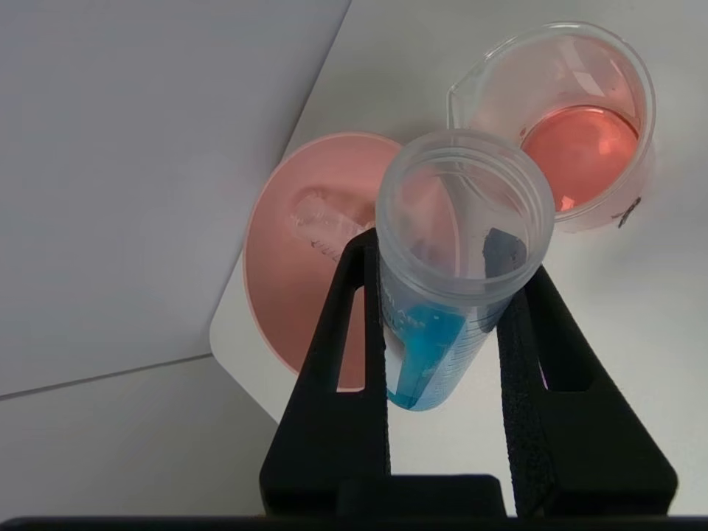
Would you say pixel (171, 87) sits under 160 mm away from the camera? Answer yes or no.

no

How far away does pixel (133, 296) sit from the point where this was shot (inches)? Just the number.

14.3

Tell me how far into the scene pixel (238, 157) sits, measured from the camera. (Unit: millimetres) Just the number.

366

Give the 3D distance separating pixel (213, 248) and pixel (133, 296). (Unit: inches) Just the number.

2.7

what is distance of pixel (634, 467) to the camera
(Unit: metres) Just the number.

0.063

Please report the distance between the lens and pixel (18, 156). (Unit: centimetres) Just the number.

25.9

